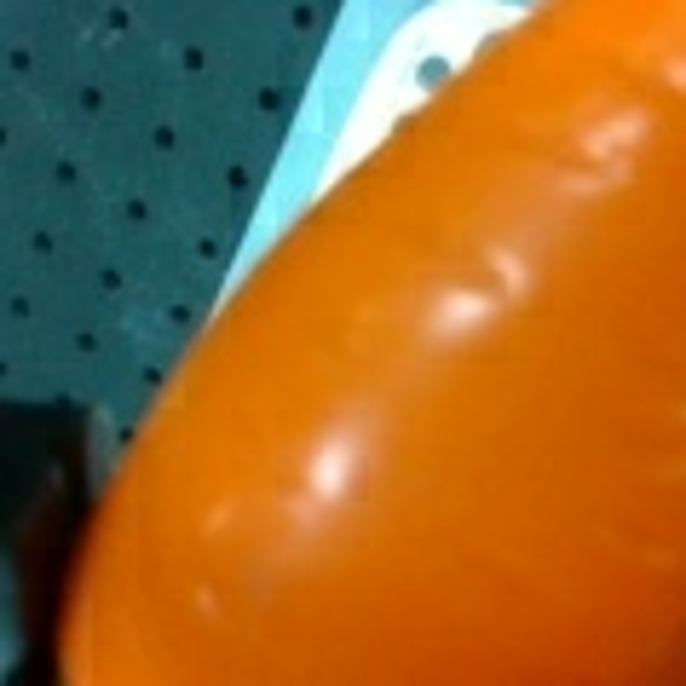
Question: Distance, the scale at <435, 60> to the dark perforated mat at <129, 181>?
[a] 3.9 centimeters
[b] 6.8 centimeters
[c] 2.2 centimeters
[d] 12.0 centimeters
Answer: [d] 12.0 centimeters

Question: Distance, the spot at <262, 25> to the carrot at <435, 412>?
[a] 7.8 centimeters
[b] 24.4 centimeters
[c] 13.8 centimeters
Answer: [b] 24.4 centimeters

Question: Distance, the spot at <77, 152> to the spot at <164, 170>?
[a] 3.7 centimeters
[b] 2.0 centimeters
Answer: [a] 3.7 centimeters

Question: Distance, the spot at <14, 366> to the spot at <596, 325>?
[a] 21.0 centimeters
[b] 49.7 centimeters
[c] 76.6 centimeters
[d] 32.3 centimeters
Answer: [d] 32.3 centimeters

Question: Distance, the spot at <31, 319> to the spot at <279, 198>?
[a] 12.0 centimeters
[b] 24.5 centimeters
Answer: [a] 12.0 centimeters

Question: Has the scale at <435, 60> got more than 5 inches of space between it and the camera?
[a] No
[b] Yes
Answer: [b] Yes

